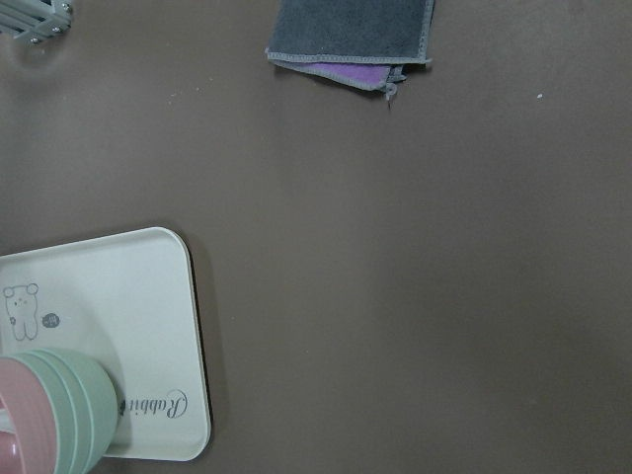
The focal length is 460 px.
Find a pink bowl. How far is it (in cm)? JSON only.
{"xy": [23, 395], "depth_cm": 36.5}
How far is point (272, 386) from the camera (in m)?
0.402
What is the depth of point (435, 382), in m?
0.349
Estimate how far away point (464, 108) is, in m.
0.337
